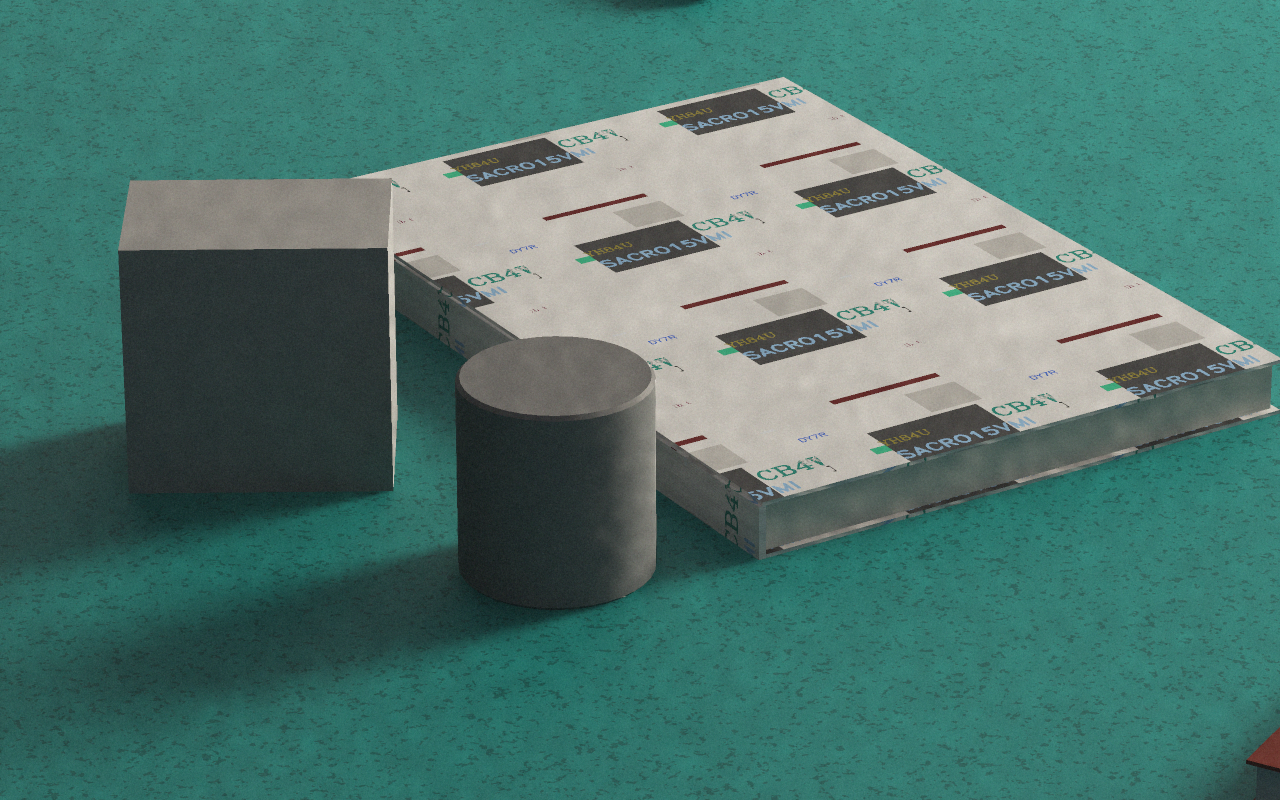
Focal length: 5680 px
Q: From the camera, how far is the block at (259, 335)?
A) 7 feet
B) 3 feet
C) 4 feet
D) 2 feet
A: C)
Q: Estimate the distance from the camera to the book at (812, 311).
A) 5 feet
B) 8 feet
A: A)
Q: Any idea how far the surface at (837, 101) is from the cylinder at (556, 472) (feet)?
A: 1 foot
Q: Is it the cylinder at (556, 472) or the surface at (609, 178) that's closer to the camera?
A) the surface at (609, 178)
B) the cylinder at (556, 472)
A: B)
Q: Depth of the surface at (586, 290) from the viewer?
A) 2 feet
B) 5 feet
A: B)
Q: Guess how far the surface at (1057, 473) is from the lens.
A) 8 feet
B) 5 feet
A: B)
